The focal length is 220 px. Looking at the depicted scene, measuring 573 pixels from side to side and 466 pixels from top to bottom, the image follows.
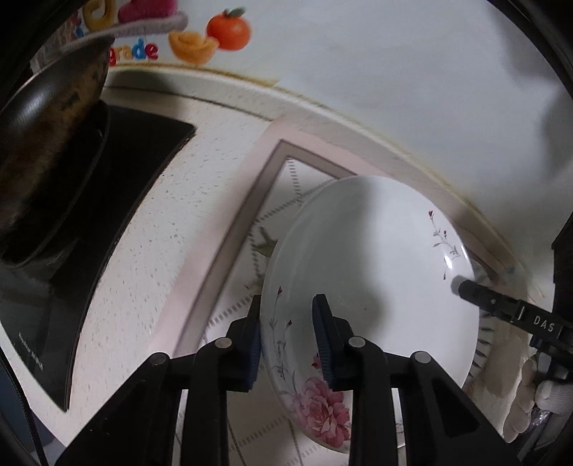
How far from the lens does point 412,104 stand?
181 millimetres

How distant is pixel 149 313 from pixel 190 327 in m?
0.041

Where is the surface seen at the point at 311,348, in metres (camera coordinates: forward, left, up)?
(0.127, -0.014, -0.065)

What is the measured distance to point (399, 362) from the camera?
0.215 feet

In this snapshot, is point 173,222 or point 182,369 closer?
point 182,369

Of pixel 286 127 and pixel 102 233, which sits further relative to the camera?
pixel 286 127

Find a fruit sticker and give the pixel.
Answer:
[215,36]

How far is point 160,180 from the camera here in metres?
0.203

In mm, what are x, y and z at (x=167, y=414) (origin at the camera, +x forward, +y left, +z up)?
(46, 38, -53)

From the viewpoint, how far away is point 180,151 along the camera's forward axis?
0.217 m

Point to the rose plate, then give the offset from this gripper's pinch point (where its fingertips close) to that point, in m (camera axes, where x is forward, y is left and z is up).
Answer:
(372, 287), offset (0.022, -0.062, 0.004)

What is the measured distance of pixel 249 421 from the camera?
15.4 centimetres

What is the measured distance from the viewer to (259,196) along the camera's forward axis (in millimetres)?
223

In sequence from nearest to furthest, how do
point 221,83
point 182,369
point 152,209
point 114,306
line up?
point 182,369, point 114,306, point 152,209, point 221,83

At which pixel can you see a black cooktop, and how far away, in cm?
(118,186), 18.5 cm

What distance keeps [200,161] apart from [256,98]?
0.109 meters

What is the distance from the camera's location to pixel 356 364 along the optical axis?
67mm

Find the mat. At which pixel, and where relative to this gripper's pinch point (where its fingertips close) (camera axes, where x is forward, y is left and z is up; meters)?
[229,229], offset (0.075, 0.056, 0.049)

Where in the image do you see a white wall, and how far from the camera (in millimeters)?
(394, 90), 175 millimeters

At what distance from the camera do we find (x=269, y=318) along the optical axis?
0.340 ft

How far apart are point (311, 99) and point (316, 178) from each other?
0.339 feet

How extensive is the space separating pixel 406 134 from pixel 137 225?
32.2 centimetres

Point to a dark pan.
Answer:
(47, 151)
